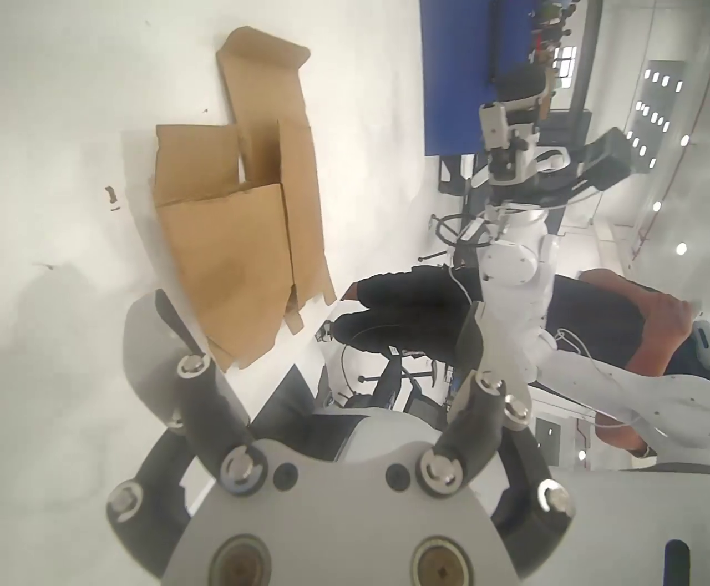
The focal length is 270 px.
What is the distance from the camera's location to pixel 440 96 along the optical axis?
0.542 m

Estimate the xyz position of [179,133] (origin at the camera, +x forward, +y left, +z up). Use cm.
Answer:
(13.0, 8.4, 8.1)

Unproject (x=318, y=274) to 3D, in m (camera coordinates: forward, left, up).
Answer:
(0.271, 0.027, 0.019)

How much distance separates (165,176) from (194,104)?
0.195ft

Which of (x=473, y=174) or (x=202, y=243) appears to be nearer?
(x=202, y=243)

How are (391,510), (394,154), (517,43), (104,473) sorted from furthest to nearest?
1. (517,43)
2. (394,154)
3. (104,473)
4. (391,510)

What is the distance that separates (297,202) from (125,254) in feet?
0.381

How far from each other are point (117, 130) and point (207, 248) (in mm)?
71

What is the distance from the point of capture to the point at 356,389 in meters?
2.249

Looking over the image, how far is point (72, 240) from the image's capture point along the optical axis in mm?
118

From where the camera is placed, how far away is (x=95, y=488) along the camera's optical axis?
0.140 m

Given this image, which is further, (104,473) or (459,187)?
(459,187)

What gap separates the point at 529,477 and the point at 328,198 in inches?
10.70

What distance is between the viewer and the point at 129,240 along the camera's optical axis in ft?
0.455

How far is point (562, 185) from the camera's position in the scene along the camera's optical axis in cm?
29.6

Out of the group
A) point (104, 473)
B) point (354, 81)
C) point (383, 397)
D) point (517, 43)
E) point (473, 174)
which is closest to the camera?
point (104, 473)

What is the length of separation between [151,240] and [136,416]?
108 millimetres

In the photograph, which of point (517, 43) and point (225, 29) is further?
point (517, 43)

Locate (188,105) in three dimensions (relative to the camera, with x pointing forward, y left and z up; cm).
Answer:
(14.9, 9.2, 11.0)

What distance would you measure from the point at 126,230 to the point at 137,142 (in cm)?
4.6

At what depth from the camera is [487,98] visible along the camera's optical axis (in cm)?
51.4

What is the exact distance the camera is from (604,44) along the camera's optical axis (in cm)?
403.2

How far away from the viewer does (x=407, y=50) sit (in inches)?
14.75
